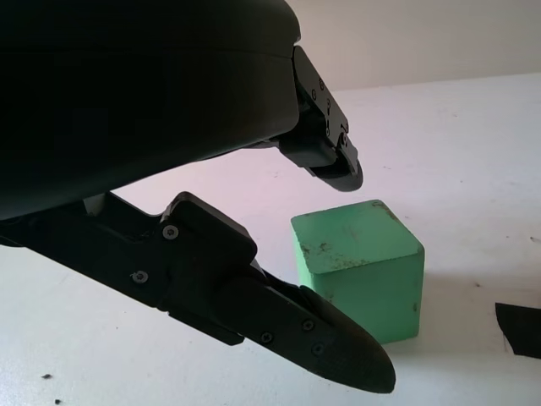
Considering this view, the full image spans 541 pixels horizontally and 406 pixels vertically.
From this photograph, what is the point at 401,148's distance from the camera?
320mm

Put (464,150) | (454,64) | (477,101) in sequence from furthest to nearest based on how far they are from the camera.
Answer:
(454,64) > (477,101) > (464,150)

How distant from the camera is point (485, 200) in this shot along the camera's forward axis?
0.231 m

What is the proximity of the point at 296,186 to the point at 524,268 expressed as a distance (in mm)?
170

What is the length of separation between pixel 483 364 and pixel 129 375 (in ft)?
0.530

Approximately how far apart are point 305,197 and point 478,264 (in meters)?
0.132

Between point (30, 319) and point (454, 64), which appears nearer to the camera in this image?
point (30, 319)

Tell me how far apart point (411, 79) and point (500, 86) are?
13.9 centimetres

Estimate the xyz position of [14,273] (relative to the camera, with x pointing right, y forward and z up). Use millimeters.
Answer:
(-190, 244, -55)

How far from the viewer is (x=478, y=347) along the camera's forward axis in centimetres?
14.9

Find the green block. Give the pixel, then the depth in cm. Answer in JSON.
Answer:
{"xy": [358, 266], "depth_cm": 12.8}

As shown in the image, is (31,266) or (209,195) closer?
(31,266)

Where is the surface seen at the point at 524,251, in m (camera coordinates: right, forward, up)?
(0.145, 0.188, -0.030)

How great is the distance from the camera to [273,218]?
0.260m

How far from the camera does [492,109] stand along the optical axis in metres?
0.357

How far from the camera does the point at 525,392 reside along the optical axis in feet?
0.430

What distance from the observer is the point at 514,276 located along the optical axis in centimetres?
17.6

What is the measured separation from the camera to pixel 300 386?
14.2 centimetres
